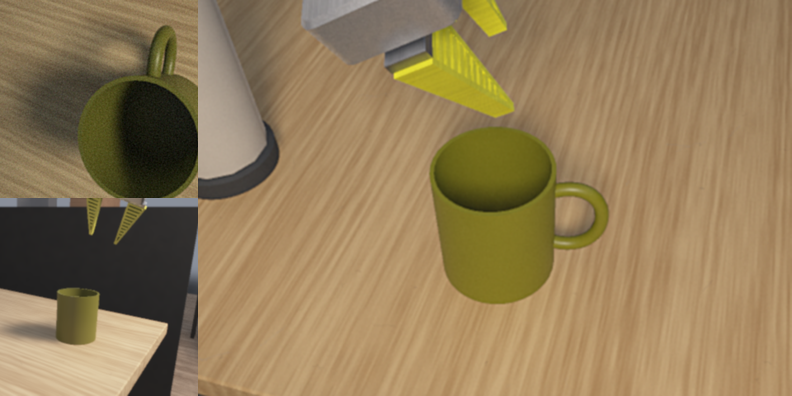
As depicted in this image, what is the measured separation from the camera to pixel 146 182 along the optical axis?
235 mm

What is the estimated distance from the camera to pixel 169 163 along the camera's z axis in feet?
0.91

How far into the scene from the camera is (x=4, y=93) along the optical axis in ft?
1.16

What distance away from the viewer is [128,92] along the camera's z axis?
28.3 cm

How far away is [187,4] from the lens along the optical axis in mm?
269
